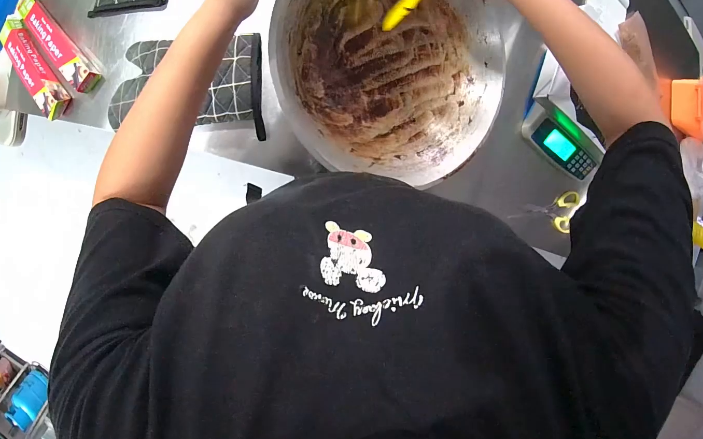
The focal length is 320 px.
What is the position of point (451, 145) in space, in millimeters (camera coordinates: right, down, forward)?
(159, -116, 475)

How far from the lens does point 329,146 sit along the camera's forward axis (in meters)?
0.38

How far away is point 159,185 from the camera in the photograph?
26.4 cm

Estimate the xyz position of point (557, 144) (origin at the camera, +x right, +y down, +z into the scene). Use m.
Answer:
(0.408, -0.145, 0.521)

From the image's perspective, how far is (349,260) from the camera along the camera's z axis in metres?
0.21

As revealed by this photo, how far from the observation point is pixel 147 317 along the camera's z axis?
15.1 cm

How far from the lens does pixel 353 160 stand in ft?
1.34

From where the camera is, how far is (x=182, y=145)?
0.884 ft

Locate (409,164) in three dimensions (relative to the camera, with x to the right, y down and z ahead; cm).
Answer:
(8.5, -8.1, 45.7)

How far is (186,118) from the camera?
249mm

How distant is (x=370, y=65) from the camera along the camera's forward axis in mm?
433

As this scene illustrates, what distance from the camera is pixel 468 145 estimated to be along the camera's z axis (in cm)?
46.9
